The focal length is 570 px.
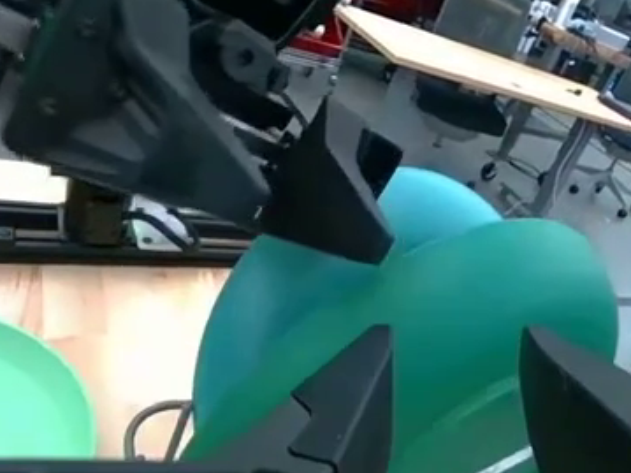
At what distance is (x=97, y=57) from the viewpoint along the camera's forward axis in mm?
165

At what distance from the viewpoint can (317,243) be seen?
18.4cm

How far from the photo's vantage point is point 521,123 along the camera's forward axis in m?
3.18

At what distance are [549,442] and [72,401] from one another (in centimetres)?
37.8

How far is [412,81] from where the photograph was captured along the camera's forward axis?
2.53 meters

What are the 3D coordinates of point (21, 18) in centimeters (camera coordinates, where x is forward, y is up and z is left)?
(16.6, 5.8, 7.7)

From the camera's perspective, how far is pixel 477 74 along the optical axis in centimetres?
223.3

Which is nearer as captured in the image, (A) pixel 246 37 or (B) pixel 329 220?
(B) pixel 329 220

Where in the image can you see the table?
[517, 78]

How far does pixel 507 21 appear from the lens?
9.977ft

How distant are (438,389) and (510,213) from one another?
10.089 ft

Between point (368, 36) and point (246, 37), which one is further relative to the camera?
point (368, 36)

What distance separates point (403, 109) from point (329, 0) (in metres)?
2.47

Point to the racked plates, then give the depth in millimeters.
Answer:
(454, 313), 170 millimeters

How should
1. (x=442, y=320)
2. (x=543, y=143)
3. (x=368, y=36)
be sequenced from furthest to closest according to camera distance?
1. (x=543, y=143)
2. (x=368, y=36)
3. (x=442, y=320)

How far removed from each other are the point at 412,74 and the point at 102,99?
2470mm

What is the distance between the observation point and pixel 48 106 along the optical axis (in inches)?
6.51

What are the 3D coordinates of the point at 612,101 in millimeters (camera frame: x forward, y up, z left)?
(2853, 734, -1600)

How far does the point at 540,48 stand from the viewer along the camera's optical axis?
3.15 metres
